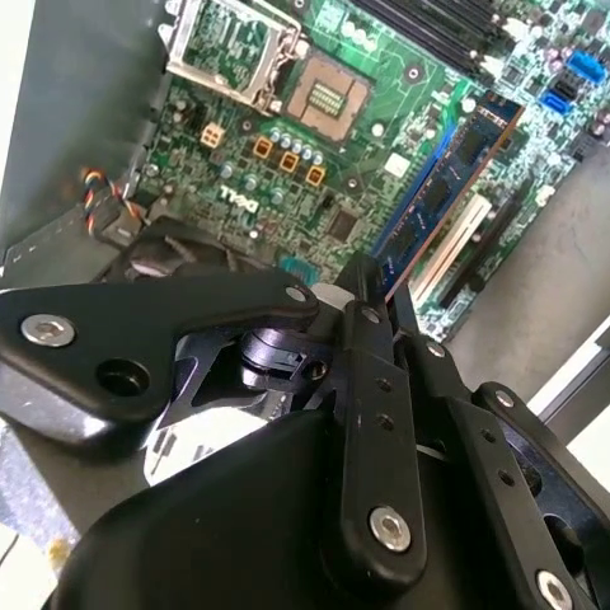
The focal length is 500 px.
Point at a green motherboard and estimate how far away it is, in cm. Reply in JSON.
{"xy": [295, 164], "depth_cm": 31.7}
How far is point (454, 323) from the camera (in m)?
0.382
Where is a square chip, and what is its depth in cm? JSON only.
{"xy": [329, 98], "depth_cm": 30.3}
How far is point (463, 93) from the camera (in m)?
0.302
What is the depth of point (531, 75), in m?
0.297
